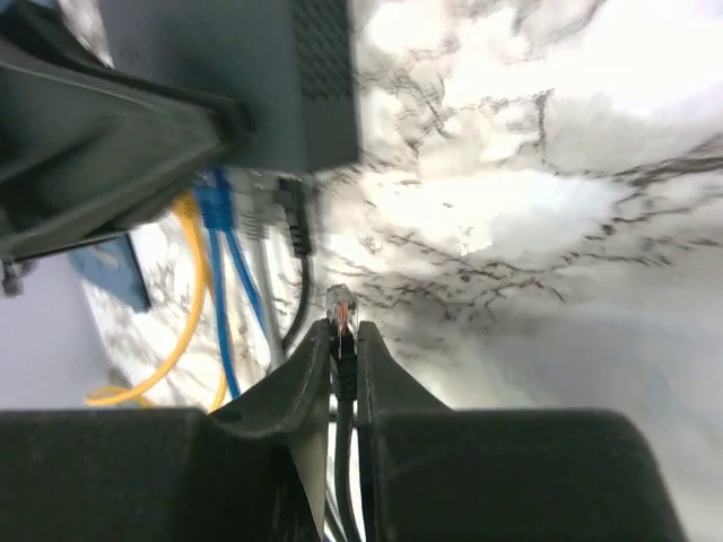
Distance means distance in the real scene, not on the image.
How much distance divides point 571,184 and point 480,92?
34 millimetres

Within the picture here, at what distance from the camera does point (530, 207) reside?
0.116 meters

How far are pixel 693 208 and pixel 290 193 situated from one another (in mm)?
119

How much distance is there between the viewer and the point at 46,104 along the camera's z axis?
14.2 cm

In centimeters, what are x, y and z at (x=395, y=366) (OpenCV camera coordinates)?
(0.7, 2.2, 10.4)

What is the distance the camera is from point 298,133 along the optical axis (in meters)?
0.134

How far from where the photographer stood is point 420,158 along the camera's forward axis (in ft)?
0.448

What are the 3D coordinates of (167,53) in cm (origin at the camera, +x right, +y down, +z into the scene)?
(-8.0, -9.0, 17.9)

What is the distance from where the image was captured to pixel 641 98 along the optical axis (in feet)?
0.299

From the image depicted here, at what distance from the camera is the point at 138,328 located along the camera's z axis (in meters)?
0.467

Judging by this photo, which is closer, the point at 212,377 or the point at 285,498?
the point at 285,498

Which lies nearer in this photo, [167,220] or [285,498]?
[285,498]

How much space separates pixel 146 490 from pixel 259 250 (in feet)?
0.567

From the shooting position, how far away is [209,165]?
16.1 centimetres

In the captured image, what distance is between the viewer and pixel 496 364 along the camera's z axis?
140mm

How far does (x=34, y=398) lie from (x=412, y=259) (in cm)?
72.6

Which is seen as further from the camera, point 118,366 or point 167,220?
point 118,366
